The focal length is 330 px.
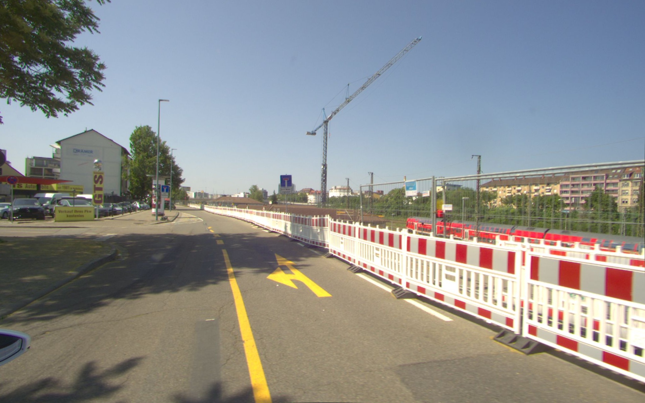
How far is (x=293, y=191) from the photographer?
56.4ft

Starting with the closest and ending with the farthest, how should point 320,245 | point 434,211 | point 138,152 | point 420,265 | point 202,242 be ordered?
point 434,211
point 420,265
point 320,245
point 202,242
point 138,152

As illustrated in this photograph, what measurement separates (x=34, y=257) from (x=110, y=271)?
223 cm

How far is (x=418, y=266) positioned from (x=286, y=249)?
4.64 meters

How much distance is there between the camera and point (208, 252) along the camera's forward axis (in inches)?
410

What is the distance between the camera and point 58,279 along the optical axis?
6.48 metres

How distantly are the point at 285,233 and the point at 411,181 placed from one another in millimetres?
9762

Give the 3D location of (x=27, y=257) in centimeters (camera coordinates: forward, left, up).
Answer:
(792, 709, -115)

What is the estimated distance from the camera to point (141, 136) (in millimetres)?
70606

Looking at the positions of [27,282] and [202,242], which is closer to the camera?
[27,282]

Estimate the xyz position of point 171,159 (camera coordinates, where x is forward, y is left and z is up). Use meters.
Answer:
(76.21, 34.89, 10.68)

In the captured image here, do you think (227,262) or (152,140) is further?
(152,140)

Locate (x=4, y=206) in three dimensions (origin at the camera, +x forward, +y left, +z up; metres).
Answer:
(30.64, 29.53, 0.10)

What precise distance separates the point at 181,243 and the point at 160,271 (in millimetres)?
5127

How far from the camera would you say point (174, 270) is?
7.78m

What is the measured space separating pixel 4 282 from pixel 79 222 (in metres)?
21.7

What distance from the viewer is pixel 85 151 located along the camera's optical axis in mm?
66107

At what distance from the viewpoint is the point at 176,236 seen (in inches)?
603

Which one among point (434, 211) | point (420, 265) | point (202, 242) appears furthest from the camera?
point (202, 242)

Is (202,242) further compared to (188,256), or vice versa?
(202,242)

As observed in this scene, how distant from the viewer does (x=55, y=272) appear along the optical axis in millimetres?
6859

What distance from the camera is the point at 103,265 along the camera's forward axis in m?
8.34

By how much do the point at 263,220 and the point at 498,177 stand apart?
16.8m
